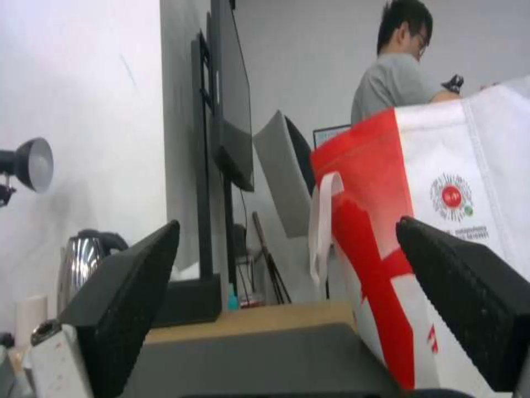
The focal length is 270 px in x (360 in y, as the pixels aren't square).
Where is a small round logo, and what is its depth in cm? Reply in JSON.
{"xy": [450, 188], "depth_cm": 34.2}
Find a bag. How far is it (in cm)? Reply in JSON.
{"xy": [446, 165], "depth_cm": 34.7}
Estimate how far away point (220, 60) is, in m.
0.952
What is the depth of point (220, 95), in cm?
93.1
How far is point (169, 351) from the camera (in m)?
0.601
